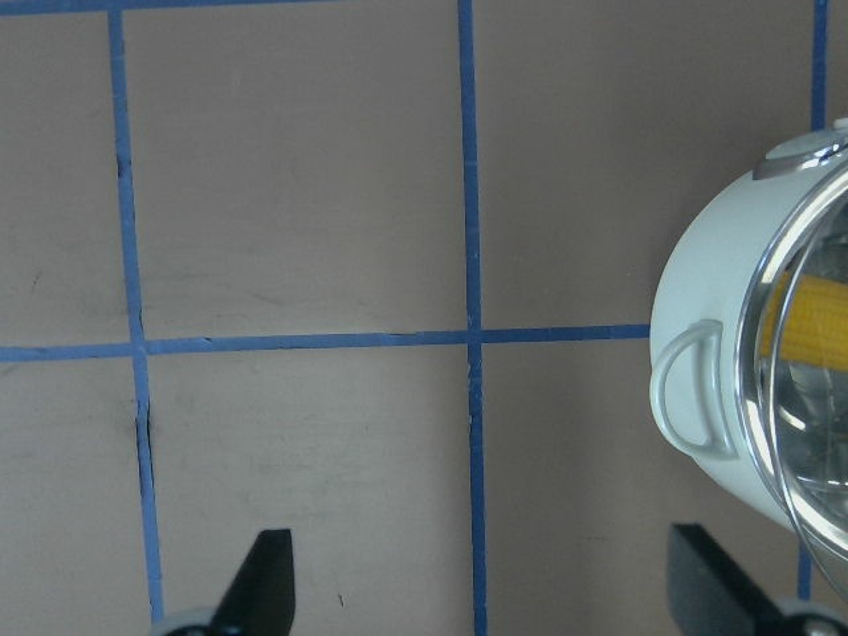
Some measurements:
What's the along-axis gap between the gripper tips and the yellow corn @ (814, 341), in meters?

Still 0.190 m.

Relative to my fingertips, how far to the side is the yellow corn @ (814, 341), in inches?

Close to 8.2 in to the right.

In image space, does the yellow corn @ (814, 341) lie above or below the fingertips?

In the image, the yellow corn @ (814, 341) is above the fingertips.

